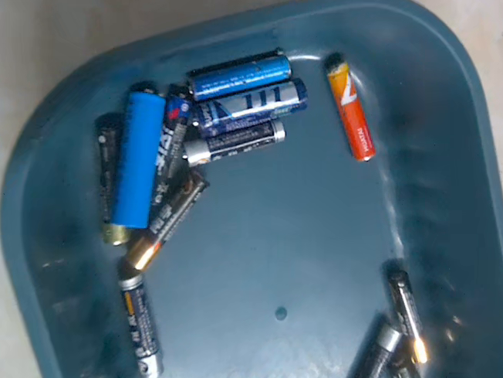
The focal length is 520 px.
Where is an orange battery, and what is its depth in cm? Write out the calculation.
Pixel: (350, 108)
Edge pixels: (332, 55), (368, 159)
Apparent size = sqrt((368 - 332)**2 + (159 - 55)**2) = 110 px
Physical size ~ 4.8 cm
Depth = focal length * physical size / apparent size = 520 * 4.8 / 110 = 22.7 cm
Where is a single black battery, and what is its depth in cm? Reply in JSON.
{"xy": [142, 325], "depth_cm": 21.3}
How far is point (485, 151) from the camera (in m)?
0.193
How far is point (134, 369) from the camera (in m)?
0.220
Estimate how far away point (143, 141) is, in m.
0.199
